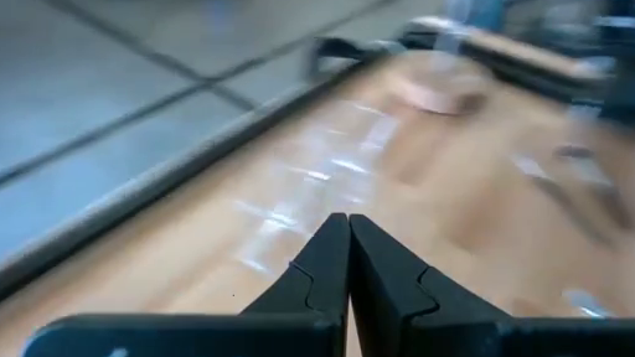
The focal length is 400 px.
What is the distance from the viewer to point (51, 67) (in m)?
2.222

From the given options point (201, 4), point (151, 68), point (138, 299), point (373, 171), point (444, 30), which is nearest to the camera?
point (138, 299)

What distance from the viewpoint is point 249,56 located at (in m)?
2.500

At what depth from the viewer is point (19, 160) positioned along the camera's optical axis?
1651 millimetres

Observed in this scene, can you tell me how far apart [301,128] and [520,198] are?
274 millimetres

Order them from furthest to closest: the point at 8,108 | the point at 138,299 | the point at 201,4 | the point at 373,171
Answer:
the point at 201,4, the point at 8,108, the point at 373,171, the point at 138,299

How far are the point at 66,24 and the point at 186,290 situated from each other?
3.015 m

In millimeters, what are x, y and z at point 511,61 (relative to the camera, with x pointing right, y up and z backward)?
(337, 204, -689)

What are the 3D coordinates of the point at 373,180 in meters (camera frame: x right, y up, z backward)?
(0.064, -0.002, -0.459)

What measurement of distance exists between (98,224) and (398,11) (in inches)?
131.36

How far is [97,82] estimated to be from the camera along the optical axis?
7.018 ft

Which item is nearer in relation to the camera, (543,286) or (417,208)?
(543,286)

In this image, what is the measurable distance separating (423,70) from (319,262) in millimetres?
578

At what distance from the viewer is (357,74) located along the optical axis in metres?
0.640

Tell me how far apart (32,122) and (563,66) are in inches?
82.93

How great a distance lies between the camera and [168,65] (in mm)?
2340

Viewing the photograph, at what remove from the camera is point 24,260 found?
334 mm

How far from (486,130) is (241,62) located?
2108 mm

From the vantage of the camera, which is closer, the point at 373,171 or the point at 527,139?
the point at 373,171

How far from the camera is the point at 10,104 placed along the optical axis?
1.933 meters

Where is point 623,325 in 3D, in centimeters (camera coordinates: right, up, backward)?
(2.7, -1.3, -3.6)

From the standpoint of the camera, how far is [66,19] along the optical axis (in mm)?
2711

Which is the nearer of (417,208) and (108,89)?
(417,208)
